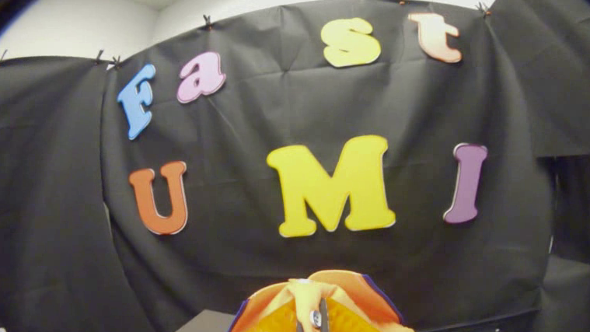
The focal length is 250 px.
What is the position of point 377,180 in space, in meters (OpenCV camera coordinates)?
(0.229, 0.044, 0.673)

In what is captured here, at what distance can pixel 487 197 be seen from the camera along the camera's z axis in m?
0.60

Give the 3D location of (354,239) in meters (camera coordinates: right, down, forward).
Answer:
(0.173, 0.247, 0.694)

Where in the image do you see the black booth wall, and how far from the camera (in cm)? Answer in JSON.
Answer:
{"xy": [292, 112], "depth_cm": 73.7}

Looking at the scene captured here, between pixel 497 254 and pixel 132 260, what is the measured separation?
1.45 metres

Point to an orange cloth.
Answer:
(347,298)

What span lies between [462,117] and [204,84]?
0.86 meters

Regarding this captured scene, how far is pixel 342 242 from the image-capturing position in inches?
27.67

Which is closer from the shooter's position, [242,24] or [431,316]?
[431,316]

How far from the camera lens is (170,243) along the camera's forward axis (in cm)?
85.6

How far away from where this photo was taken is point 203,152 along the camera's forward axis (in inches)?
32.29

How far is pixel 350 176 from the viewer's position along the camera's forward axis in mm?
692

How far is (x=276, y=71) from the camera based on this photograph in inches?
29.93

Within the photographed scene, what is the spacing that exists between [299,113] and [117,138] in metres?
0.85

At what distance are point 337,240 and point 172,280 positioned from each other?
2.318 feet

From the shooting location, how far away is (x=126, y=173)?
91.6cm

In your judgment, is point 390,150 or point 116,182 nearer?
point 390,150

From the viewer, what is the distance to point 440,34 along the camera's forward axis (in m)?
0.62
